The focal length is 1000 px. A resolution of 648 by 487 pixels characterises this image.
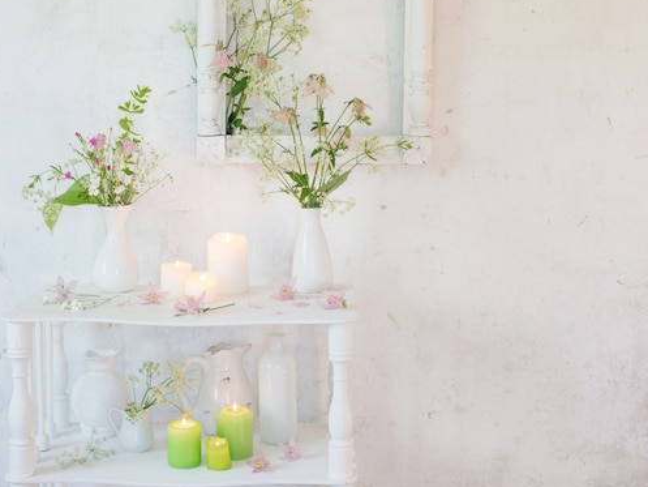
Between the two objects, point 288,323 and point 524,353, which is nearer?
point 288,323

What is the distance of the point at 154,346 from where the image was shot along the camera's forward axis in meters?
2.35

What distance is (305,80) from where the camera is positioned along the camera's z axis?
2.28 m

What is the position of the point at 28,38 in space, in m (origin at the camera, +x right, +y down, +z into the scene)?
(-0.67, -0.47, 2.26)

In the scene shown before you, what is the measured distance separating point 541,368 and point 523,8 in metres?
0.84

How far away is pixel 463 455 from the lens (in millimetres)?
2409

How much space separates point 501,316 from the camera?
93.6 inches

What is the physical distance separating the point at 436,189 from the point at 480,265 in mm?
208

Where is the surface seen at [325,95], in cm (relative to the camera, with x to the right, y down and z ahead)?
(0, -31, 212)

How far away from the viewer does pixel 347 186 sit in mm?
2318

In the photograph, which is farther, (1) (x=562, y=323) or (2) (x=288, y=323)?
(1) (x=562, y=323)

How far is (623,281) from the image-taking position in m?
2.38

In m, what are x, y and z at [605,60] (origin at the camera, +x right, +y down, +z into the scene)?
(0.65, -0.42, 2.32)

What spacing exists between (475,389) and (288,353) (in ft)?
1.59

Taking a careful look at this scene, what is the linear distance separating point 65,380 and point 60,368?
3cm

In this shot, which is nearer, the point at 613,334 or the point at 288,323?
the point at 288,323

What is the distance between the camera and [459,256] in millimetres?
2356

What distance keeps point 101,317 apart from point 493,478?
3.39 feet

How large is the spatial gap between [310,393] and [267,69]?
760 mm

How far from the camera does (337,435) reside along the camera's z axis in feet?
6.71

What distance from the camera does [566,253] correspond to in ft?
7.77
